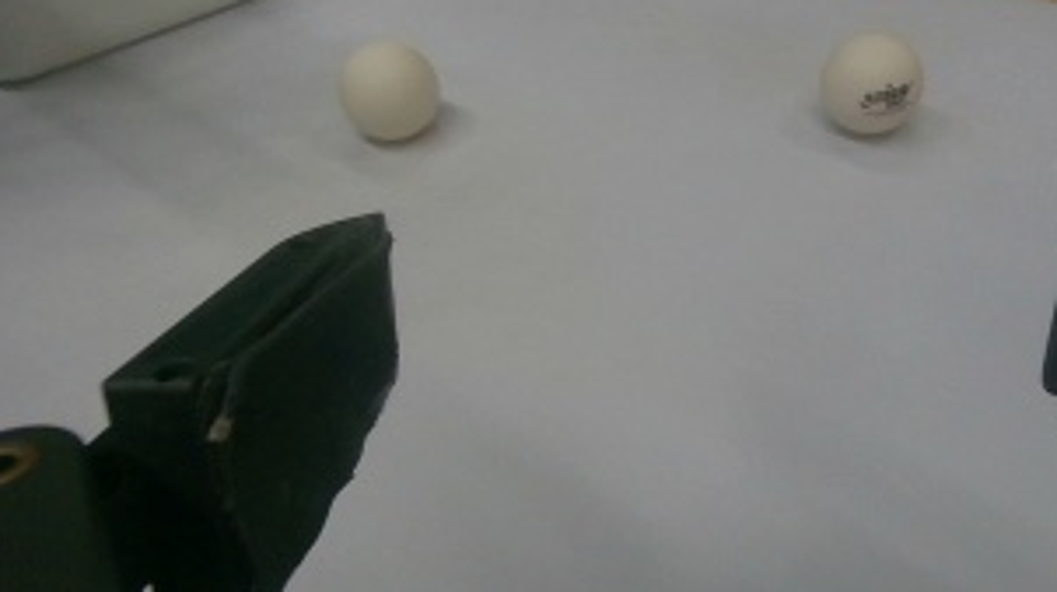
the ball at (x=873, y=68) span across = 39 mm
